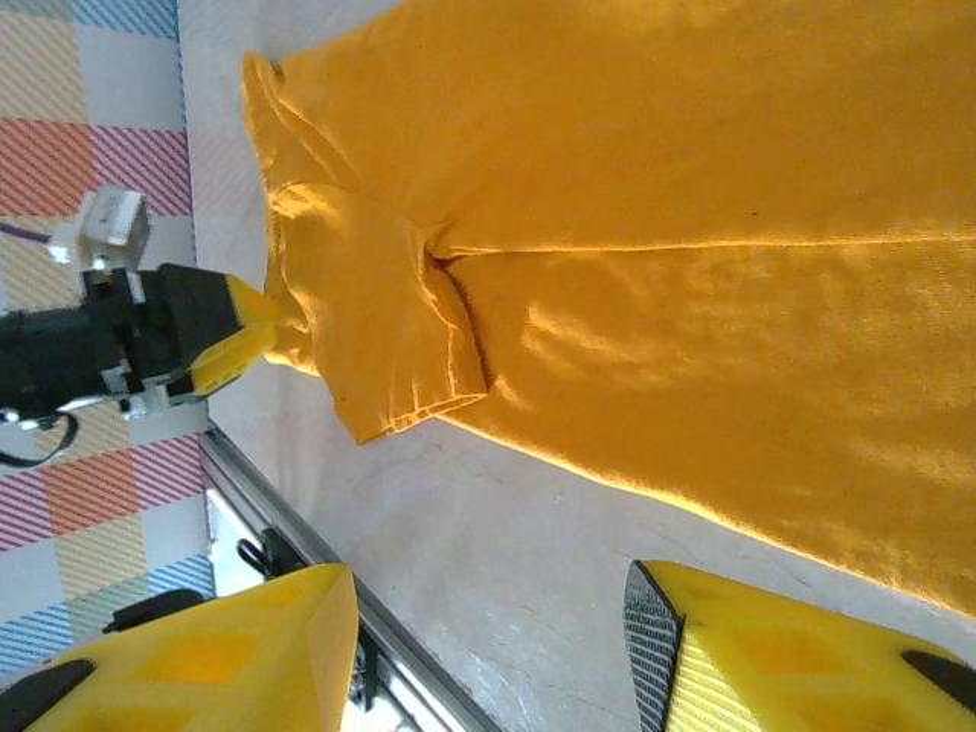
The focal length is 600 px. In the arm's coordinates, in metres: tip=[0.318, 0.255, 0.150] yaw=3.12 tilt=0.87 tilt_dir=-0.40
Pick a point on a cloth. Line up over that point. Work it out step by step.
Cloth: pixel (651, 244)
Where the gripper would land: (816, 426)
Gap right in the image ≈ -0.057 m
Gap up in the image ≈ 0.056 m
Image right, in the arm's axes = (cos(yaw), sin(yaw)) = (cos(3.12), sin(3.12)) = (-1.000, 0.022)
Image up, in the arm's axes = (-sin(yaw), cos(yaw)) = (-0.022, -1.000)
Move = gap right × image right + gap up × image up = -0.057 × (-1.000, 0.022) + 0.056 × (-0.022, -1.000) = (0.056, -0.057) m
Target = tip + move = (0.318, 0.255) + (0.056, -0.057) = (0.374, 0.198) m
Length of the move = √(0.056² + (-0.057)²) = 0.080 m
Lined up to begin with (within 0.02 m)? 0.080 ≥ 0.02, so no
